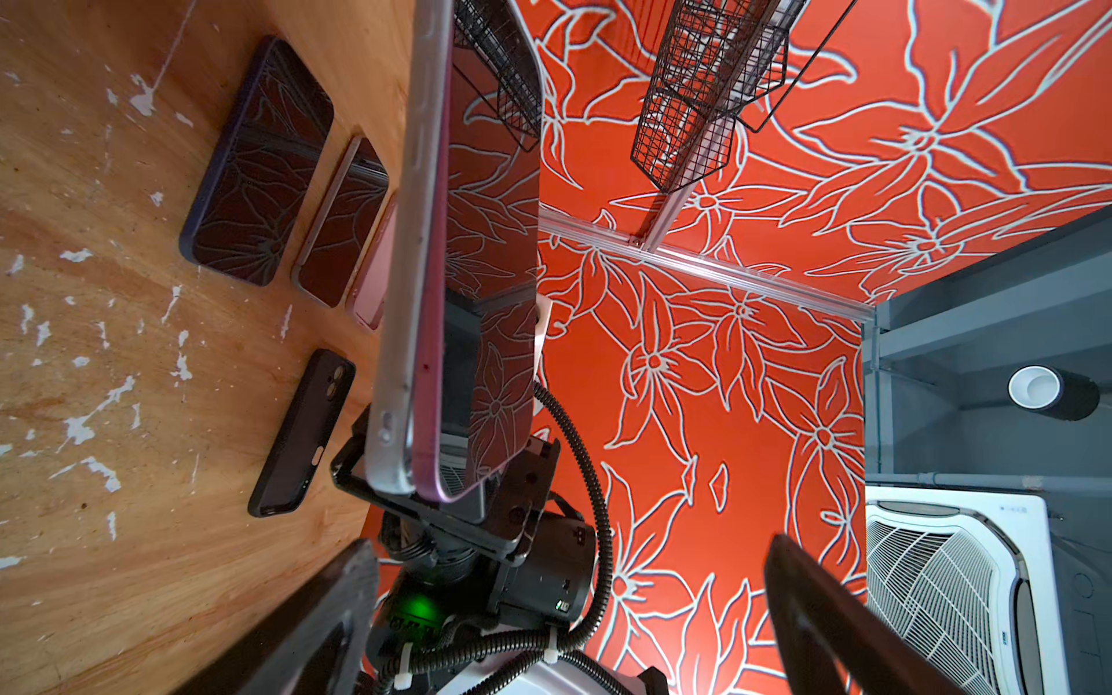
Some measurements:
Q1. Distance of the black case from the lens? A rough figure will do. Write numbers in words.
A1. Thirty-eight centimetres.

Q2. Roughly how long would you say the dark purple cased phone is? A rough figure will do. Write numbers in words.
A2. Fifteen centimetres.

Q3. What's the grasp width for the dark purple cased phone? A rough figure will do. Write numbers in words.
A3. Seven centimetres.

